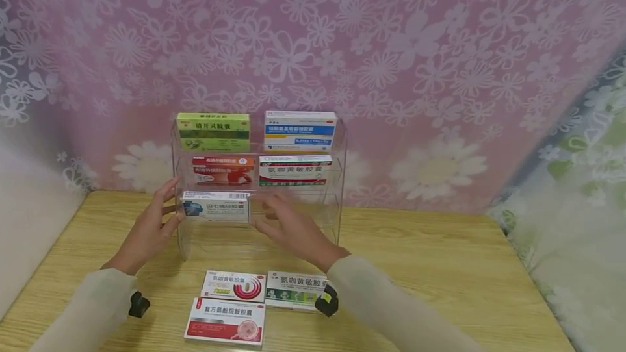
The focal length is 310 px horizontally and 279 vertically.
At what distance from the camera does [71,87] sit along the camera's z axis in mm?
511

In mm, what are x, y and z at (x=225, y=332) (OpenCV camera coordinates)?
(-144, 291, 488)

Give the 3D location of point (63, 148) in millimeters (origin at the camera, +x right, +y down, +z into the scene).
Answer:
(-517, -67, 587)

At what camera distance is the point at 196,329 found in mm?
482

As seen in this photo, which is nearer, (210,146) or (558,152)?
(210,146)

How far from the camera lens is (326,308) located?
1.476ft

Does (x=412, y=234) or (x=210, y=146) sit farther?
(x=412, y=234)

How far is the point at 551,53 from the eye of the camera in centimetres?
54.3

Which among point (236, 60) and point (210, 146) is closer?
point (236, 60)

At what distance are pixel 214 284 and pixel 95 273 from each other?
220 mm

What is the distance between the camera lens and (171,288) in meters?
0.541

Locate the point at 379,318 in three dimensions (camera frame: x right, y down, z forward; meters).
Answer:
(0.080, 0.191, 0.383)

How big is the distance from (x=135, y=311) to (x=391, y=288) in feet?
1.236

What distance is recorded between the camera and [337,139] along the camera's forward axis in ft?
1.964

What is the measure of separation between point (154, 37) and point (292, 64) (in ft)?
0.696

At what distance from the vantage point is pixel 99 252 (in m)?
0.591

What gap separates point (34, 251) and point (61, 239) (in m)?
0.069

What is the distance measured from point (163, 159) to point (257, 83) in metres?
0.301

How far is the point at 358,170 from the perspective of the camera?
71.0cm

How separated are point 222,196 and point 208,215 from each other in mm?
56

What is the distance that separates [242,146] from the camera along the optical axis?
1.872 ft
